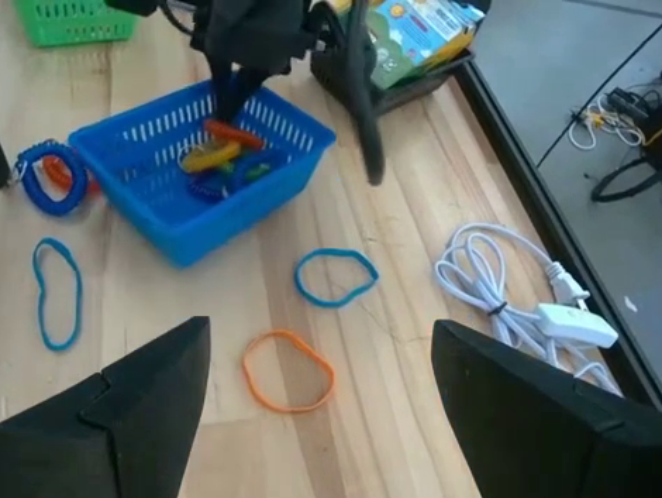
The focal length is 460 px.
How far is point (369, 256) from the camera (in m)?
0.374
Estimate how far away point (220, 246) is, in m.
0.341
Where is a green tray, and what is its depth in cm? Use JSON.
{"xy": [92, 26], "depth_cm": 40.8}
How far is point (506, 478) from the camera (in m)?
0.077
